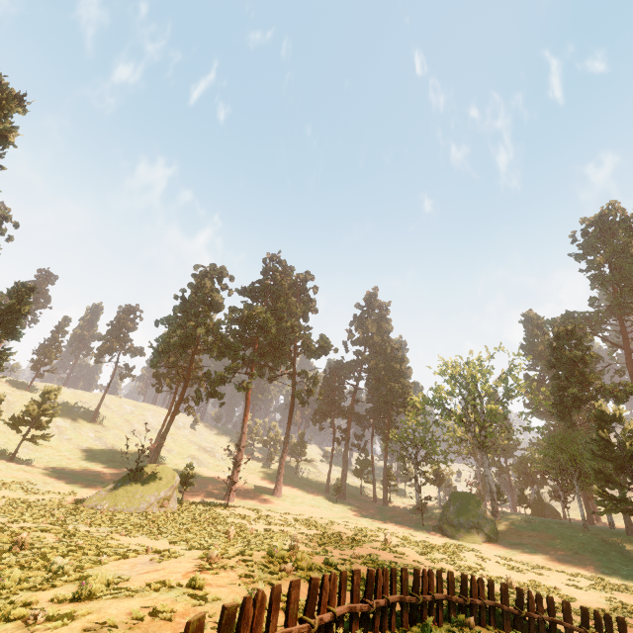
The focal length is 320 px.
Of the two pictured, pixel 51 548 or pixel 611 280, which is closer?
pixel 51 548

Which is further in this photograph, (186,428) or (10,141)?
(186,428)

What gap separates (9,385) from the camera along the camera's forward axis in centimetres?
6041

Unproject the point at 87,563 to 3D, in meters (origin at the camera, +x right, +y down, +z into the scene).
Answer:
(-7.51, 8.09, 10.38)

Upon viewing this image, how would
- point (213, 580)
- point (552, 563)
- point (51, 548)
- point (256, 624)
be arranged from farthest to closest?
1. point (552, 563)
2. point (51, 548)
3. point (213, 580)
4. point (256, 624)

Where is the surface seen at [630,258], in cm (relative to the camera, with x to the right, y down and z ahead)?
(4992, -920, 5031)

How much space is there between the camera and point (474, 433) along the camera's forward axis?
44.7 m

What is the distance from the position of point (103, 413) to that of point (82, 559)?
67.3 meters

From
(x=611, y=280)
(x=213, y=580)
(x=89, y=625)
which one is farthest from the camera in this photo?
(x=611, y=280)

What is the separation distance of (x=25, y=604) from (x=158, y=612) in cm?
397

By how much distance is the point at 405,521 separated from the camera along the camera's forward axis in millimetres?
43969

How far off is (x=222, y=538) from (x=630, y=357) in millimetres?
65548

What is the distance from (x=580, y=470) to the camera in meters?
36.6

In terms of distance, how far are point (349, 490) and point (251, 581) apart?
6245 cm

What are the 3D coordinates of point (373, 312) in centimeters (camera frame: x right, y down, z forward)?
(1250, -98, 6956)

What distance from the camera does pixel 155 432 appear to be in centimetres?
6906

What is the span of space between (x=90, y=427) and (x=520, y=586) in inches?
2566

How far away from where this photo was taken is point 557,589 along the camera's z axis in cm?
2064

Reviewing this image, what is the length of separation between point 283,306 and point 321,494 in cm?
3344

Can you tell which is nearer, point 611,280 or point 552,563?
point 552,563

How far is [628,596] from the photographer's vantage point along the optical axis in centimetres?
2055

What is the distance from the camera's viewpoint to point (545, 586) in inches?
829

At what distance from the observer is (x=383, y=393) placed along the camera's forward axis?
2606 inches
